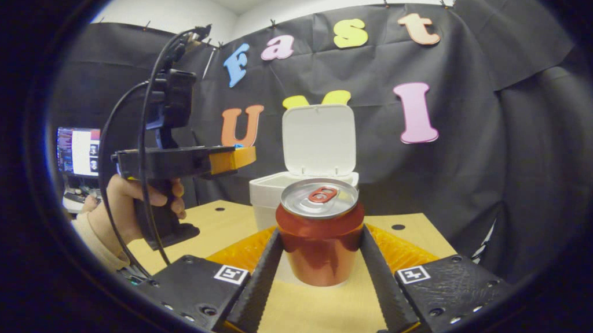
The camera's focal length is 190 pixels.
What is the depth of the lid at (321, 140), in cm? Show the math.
Real size ≈ 19.5 cm
Opposite edges: (282, 140), (355, 140)
Apparent size = 355 − 282 = 73 px
Distance from the camera = focal length × real size ÷ apparent size = 190 × 19.5 ÷ 73 = 50.8 cm
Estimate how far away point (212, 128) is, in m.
1.063
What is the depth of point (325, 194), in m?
0.119
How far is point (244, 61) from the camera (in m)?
1.065
